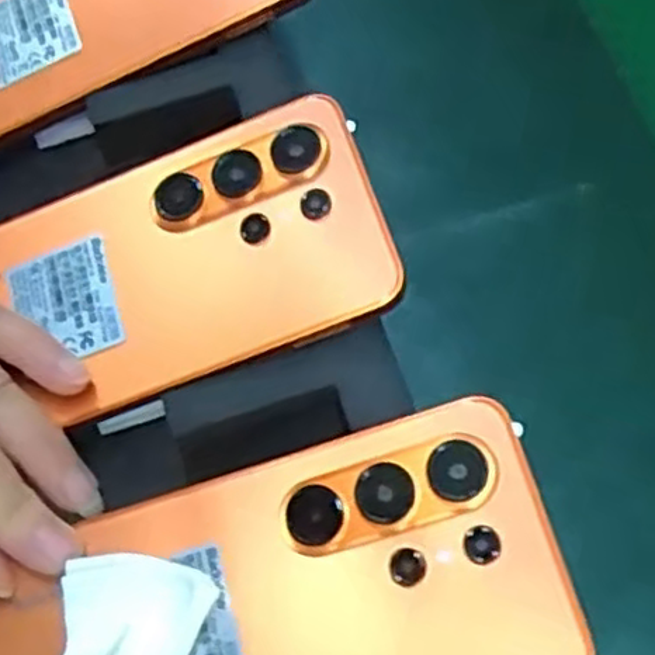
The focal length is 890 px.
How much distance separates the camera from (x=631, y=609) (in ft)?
1.07

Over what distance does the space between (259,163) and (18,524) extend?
12.9 cm

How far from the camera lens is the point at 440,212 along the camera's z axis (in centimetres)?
39.3

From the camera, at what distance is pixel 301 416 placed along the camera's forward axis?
0.27 m

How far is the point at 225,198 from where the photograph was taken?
0.918 feet

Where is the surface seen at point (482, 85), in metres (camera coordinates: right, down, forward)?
(0.074, -0.116, 0.434)

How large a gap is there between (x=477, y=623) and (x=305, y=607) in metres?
0.04

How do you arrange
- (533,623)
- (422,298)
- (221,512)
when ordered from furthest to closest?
(422,298) > (221,512) > (533,623)

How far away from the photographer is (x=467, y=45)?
447mm

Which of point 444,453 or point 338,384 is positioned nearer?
point 444,453

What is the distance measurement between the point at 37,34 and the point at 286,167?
0.12 m

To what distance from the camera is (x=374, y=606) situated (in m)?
0.23

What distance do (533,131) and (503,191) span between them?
0.04 metres

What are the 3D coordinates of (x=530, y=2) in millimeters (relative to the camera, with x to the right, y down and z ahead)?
(100, -161, 449)

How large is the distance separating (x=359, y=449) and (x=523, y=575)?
0.174 feet

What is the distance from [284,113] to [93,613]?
160mm

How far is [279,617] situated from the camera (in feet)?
0.77

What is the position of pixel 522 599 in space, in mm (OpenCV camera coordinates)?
(48, 68, 222)

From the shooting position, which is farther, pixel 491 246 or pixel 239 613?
pixel 491 246

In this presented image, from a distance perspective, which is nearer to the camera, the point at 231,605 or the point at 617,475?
the point at 231,605

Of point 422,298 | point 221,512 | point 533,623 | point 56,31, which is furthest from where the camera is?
point 422,298

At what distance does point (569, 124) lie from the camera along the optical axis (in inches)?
16.33

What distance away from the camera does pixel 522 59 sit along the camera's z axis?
1.446 feet
